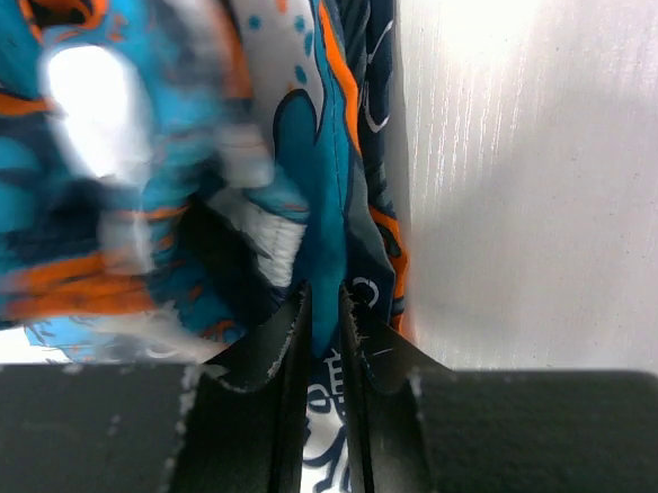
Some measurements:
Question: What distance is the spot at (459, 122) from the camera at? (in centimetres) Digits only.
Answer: 10.8

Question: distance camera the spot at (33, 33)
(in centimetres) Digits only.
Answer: 10.3

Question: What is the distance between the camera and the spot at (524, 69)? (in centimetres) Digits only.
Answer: 9.4

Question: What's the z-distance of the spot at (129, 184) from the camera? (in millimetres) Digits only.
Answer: 107

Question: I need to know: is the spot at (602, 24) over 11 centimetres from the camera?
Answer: No.

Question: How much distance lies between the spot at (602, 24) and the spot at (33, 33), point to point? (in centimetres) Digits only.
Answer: 12.4

